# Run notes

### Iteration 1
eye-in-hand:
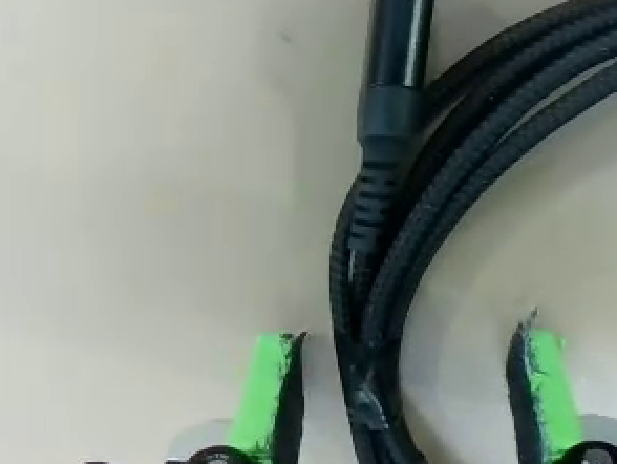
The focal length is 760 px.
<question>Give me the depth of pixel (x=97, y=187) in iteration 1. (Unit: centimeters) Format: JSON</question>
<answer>{"value_cm": 16.4}</answer>

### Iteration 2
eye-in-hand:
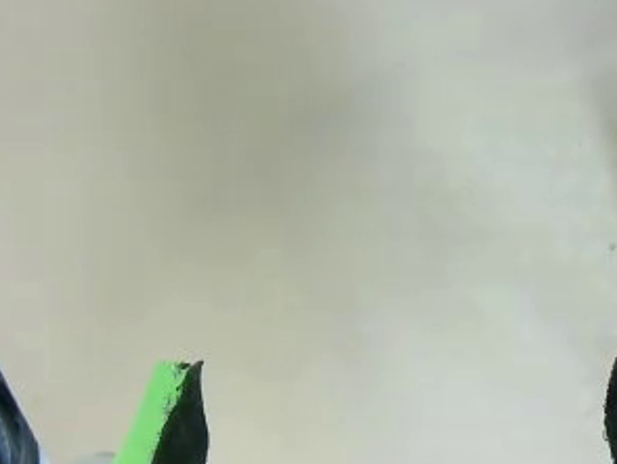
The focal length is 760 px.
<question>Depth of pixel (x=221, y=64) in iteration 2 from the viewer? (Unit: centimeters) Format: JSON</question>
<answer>{"value_cm": 31.2}</answer>
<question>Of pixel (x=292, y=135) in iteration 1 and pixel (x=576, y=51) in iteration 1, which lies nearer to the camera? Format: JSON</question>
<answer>{"value": "pixel (x=576, y=51) in iteration 1"}</answer>
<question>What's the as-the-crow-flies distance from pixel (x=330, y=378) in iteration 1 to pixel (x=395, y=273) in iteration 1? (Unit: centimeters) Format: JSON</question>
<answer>{"value_cm": 3.9}</answer>
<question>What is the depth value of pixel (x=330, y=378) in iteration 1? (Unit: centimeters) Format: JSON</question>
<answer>{"value_cm": 17.0}</answer>
